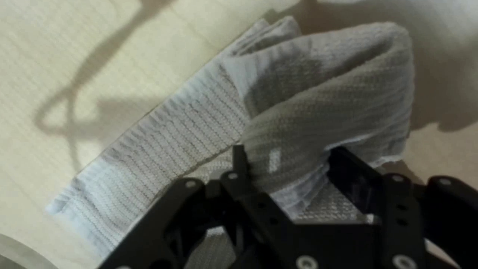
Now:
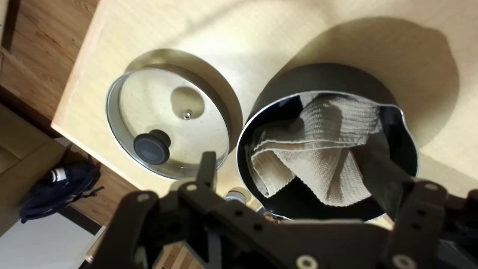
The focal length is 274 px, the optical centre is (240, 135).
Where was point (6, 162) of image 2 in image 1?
out of view
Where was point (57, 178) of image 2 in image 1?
out of view
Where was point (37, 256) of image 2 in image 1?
out of view
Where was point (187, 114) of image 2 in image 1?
out of view
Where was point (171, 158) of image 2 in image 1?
out of view
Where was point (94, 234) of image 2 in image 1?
out of view
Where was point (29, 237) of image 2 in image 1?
out of view
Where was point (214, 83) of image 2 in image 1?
out of view
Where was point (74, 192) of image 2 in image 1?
out of view
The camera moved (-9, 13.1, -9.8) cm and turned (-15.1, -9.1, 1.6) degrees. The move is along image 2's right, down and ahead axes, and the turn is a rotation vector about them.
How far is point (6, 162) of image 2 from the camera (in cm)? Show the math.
In image 1: out of view, so can't triangulate
Estimated depth ≈ 141.1 cm
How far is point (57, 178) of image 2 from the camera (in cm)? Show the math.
In image 1: out of view, so can't triangulate
Estimated depth ≈ 160.8 cm
